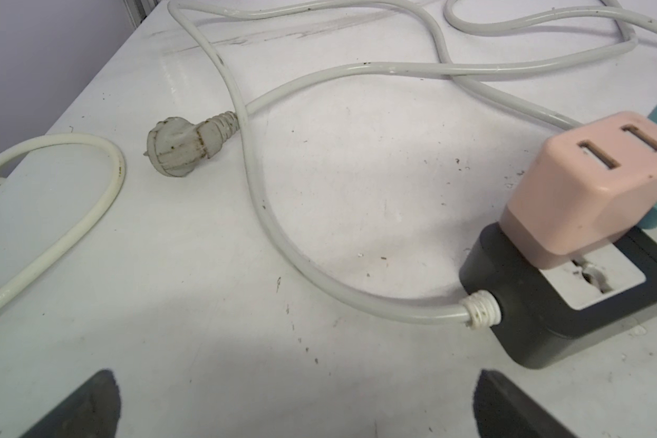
Query: Tell me the gap between the fingertips and the black power strip. Report lengths in mm. Leave out the unit.
Result: 94
Query: Please say distance from gripper finger tip until the pink charger. Report lengths in mm. Leave out the unit.
Result: 115
